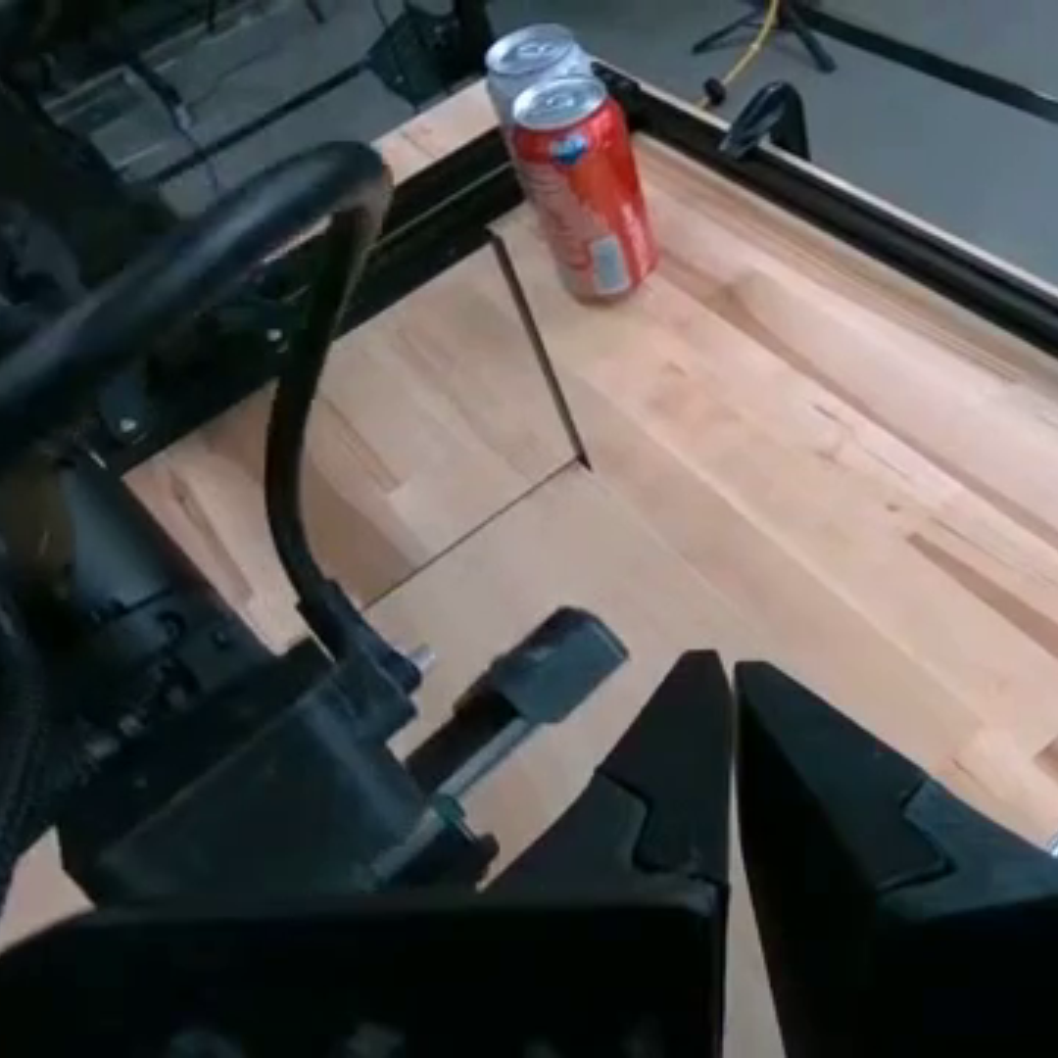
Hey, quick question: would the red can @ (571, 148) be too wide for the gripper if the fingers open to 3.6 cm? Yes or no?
Yes
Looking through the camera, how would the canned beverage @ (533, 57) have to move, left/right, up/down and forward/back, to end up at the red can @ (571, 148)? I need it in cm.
2.7 right, then 7.4 down, then 4.7 back
